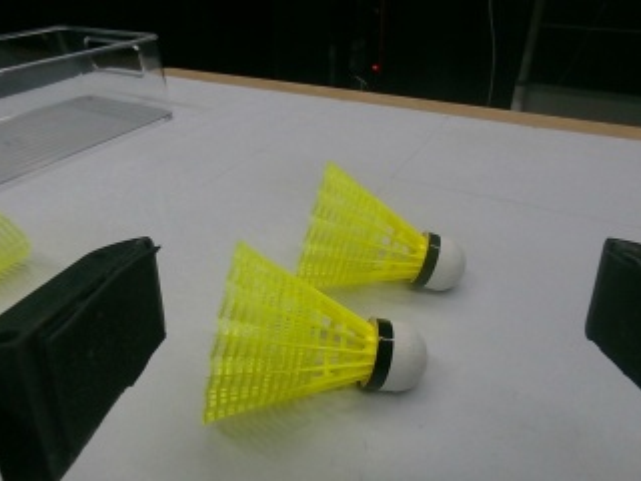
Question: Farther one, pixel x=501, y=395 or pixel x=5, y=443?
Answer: pixel x=501, y=395

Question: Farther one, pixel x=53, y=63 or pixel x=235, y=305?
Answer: pixel x=53, y=63

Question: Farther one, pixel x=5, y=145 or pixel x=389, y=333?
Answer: pixel x=5, y=145

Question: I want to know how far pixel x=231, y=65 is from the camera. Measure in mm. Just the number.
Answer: 1486

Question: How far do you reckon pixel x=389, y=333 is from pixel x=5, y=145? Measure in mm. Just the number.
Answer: 339

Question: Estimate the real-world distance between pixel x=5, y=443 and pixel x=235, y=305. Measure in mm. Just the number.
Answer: 83

